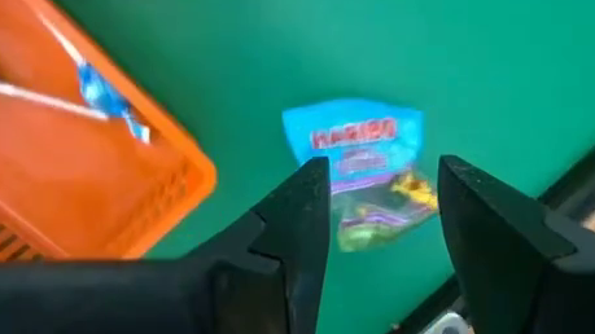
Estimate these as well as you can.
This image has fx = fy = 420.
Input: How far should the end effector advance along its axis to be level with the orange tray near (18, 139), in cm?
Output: 8.4cm.
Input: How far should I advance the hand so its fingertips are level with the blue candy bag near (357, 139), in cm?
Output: 10.2cm.
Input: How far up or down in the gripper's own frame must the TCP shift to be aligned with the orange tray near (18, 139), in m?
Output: Down 0.027m.
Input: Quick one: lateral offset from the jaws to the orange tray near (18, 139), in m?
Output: Left 0.165m.
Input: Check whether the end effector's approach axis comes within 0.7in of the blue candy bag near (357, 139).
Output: No.
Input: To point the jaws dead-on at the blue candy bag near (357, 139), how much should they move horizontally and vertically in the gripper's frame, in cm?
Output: Left 0.3cm, down 3.4cm.
